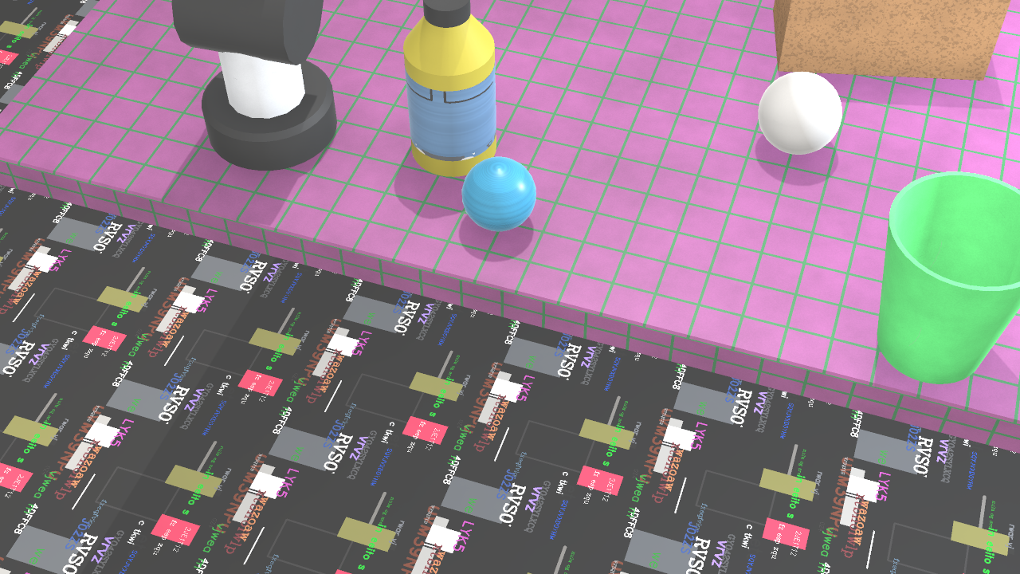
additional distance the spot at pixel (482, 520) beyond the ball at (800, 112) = 576 millimeters
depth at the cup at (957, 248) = 813 millimeters
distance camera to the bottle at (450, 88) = 866 millimeters
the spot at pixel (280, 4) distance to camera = 834 millimeters
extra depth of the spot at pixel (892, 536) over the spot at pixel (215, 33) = 604 millimeters
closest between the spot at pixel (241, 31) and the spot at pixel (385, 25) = the spot at pixel (241, 31)
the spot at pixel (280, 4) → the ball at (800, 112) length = 349 millimeters
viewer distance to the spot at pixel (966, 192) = 786 millimeters
